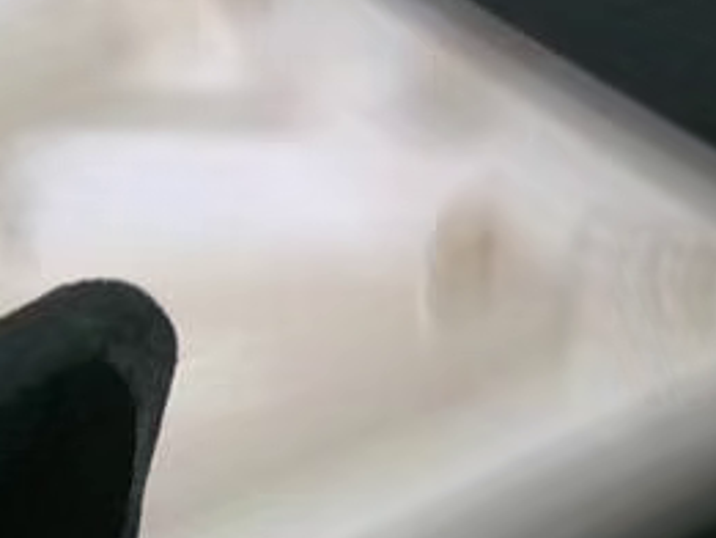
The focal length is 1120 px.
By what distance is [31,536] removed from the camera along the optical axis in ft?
0.249

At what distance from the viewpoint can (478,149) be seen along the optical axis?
0.314m

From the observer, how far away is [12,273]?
0.262m

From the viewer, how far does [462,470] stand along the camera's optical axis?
215 mm

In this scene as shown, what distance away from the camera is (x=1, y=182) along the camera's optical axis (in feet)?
1.007

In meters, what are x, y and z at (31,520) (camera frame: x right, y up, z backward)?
(-0.021, -0.016, -0.076)

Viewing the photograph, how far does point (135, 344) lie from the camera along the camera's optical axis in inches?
3.63

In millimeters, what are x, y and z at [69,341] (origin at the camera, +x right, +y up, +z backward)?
(-21, -5, -84)

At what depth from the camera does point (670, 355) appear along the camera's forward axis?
23.1cm

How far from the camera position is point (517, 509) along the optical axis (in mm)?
216

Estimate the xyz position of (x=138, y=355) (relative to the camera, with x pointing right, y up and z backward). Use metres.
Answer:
(-0.018, -0.007, -0.093)

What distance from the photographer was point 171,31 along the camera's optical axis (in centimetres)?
41.5
